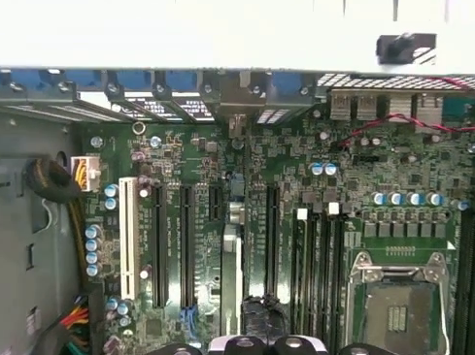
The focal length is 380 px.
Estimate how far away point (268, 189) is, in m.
0.271
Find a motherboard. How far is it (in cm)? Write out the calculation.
Pixel: (328, 214)
Endpoints: (87, 230), (462, 233)
Span in pixels = sqrt((462 - 87)^2 + (233 - 230)^2) = 375 px
True span ≈ 27.3 cm
Depth = focal length * true span / span in pixels = 380 * 27.3 / 375 = 27.7 cm
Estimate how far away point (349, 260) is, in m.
0.281
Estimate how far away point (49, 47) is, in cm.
11.9
